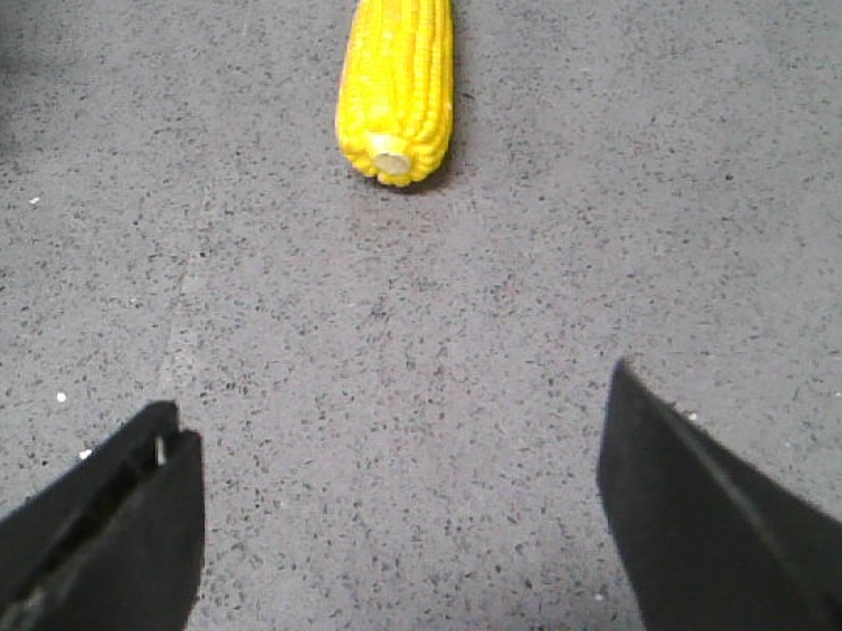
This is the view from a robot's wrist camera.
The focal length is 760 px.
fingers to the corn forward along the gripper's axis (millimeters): 229
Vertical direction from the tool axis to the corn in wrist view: up
